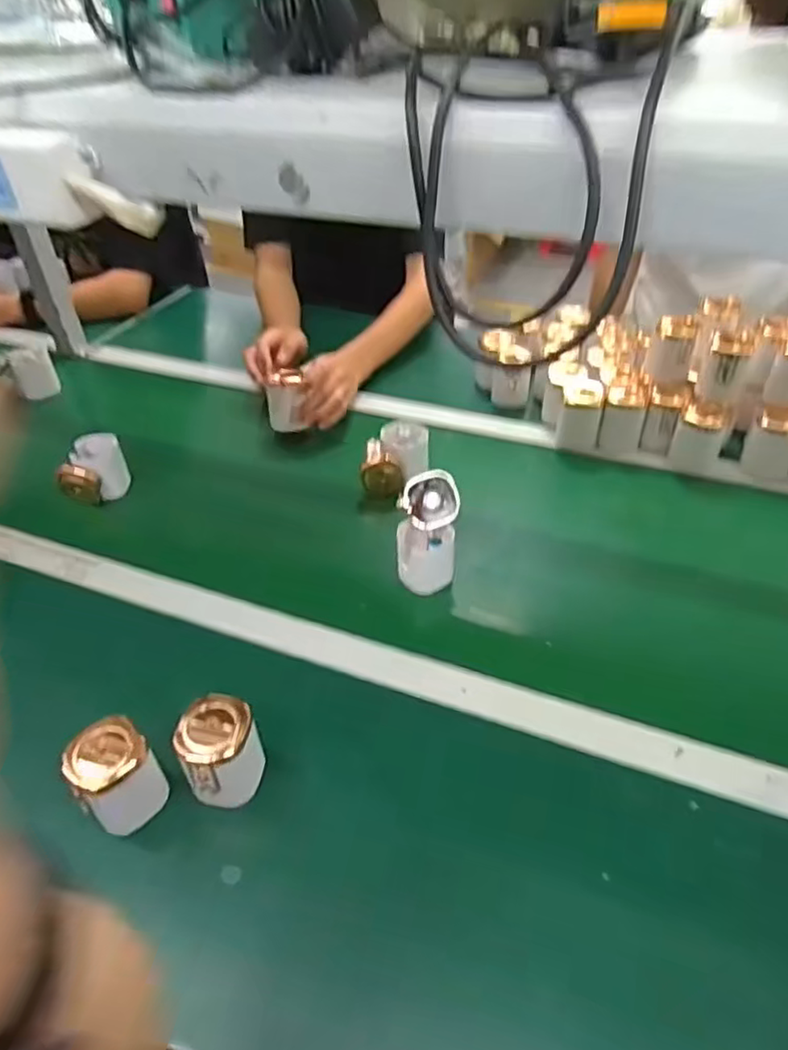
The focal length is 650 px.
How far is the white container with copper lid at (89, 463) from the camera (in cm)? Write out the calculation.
Endpoints: (56, 473), (131, 473)
True size ≈ 9.4 cm
Size in pixels = 131 - 56 = 75 px
Depth = focal length * true size / size in pixels = 650 * 9.4 / 75 = 81.5 cm
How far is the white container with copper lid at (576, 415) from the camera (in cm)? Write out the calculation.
Endpoints: (586, 376), (573, 452)
True size ≈ 10.5 cm
Size in pixels = sqrt((586 - 573)^2 + (452 - 376)^2) = 77 px
Depth = focal length * true size / size in pixels = 650 * 10.5 / 77 = 88.6 cm
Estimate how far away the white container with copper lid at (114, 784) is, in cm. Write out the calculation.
Endpoints: (83, 729), (147, 824)
True size ≈ 8.8 cm
Size in pixels = sqrt((147 - 83)^2 + (824 - 729)^2) = 115 px
Depth = focal length * true size / size in pixels = 650 * 8.8 / 115 = 49.7 cm
